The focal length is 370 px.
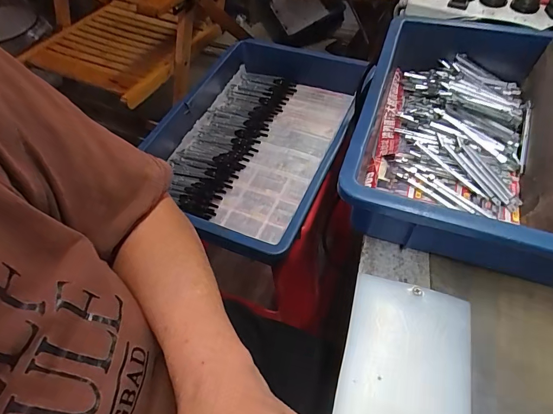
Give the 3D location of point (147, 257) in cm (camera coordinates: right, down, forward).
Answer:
(-9.1, 3.5, 25.8)

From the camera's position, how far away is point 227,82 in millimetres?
712

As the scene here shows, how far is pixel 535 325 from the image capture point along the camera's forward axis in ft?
0.961

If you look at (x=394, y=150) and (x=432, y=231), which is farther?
(x=394, y=150)

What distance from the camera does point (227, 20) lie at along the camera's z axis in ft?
3.607

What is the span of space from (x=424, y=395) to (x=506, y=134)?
0.925 feet

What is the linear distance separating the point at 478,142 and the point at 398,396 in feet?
0.868

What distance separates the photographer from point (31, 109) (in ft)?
0.653

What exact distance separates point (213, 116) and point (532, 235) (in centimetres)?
54.5

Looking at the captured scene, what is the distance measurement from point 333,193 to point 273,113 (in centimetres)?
18.5

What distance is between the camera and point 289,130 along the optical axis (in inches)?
26.23

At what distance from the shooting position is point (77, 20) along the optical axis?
111.6 cm

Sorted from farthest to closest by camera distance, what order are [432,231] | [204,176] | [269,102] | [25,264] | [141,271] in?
[269,102]
[204,176]
[432,231]
[141,271]
[25,264]

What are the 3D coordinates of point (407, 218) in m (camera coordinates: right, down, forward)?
(0.101, 0.009, 0.282)

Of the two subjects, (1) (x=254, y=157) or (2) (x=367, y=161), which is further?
(1) (x=254, y=157)

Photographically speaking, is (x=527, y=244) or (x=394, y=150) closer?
(x=527, y=244)

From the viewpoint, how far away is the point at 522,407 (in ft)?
0.868

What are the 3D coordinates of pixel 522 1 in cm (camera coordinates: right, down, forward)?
(31.7, -26.4, 47.1)

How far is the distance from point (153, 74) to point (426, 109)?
0.838 metres

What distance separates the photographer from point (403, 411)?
0.856ft

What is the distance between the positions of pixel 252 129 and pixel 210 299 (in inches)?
18.02

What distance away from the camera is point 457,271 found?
32.6cm

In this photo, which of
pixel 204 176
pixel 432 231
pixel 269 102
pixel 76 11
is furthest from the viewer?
pixel 76 11
